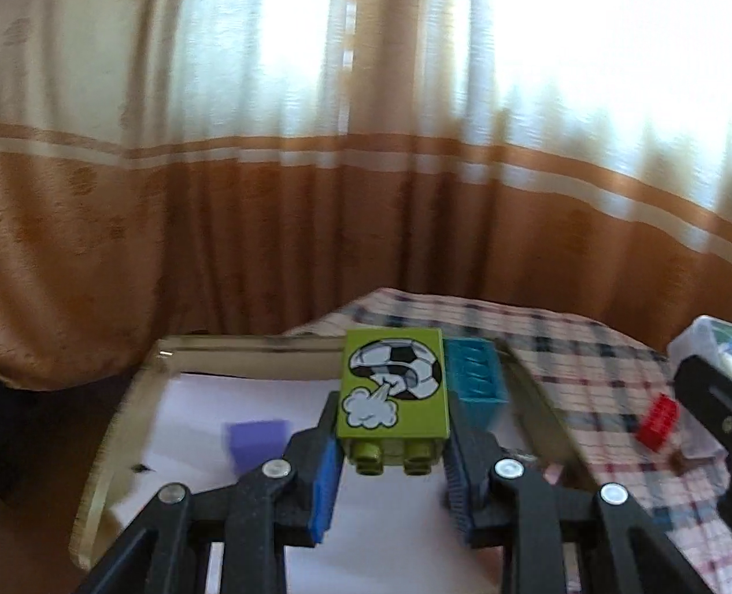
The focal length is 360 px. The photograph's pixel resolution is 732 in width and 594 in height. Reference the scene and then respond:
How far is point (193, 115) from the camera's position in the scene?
878 millimetres

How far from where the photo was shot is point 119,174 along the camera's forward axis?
2.638ft

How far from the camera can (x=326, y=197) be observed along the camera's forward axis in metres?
0.695

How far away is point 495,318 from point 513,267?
0.194m

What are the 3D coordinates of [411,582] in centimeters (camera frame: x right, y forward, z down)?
(2.2, 14.5, 15.5)

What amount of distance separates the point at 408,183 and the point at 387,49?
0.245 m

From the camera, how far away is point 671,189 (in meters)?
0.373

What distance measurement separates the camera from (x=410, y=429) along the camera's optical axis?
0.298 feet

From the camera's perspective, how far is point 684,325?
388mm

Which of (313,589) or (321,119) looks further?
(321,119)

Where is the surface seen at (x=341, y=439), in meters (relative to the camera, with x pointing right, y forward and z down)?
(-0.007, 0.092, 0.039)

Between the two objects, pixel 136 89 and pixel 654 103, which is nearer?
pixel 654 103

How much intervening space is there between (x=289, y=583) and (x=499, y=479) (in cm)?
15.1

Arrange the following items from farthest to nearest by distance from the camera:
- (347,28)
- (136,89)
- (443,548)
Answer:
(136,89) > (347,28) > (443,548)

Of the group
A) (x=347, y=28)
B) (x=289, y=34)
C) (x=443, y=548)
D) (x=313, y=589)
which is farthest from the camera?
(x=289, y=34)

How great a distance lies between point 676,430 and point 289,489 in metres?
0.364

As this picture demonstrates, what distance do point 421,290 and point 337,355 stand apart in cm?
43.1

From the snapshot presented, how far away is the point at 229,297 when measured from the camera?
1.069m

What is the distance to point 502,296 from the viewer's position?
570mm

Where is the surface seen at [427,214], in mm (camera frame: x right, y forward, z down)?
(109, 617, -148)

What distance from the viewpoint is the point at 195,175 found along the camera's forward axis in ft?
3.110

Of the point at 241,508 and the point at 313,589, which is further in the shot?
the point at 313,589

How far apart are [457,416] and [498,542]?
4.2 cm
